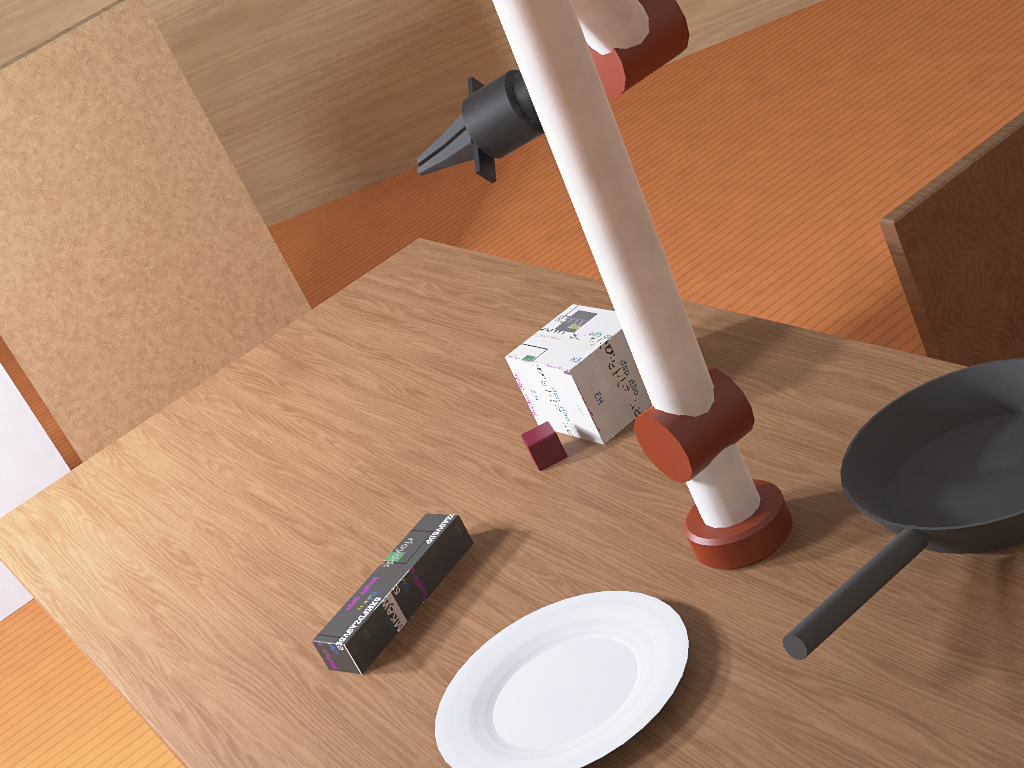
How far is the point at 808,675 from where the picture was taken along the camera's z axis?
1277mm

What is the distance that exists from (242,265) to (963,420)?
7.330ft

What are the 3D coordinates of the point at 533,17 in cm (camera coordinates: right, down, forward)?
(1.6, -27.0, 119.6)

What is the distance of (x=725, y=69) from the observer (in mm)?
4574

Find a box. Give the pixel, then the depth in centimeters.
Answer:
(581, 375), 169.2 centimeters

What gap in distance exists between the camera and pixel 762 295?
330.1 centimetres

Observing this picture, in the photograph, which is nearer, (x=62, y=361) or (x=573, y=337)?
(x=573, y=337)

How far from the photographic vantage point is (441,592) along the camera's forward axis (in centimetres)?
161.0

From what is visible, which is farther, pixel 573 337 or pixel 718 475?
pixel 573 337

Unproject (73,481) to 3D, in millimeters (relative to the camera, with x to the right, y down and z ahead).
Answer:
(-610, 136, 2262)

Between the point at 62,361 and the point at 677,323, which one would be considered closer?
the point at 677,323

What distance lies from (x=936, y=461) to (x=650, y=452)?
0.255 m

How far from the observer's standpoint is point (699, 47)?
4809 mm

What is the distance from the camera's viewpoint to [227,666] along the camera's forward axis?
1.662 m

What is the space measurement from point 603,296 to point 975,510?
76.9cm

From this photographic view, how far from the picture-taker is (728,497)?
1419 millimetres

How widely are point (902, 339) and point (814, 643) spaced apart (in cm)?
180.3

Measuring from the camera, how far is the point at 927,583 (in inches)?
51.61
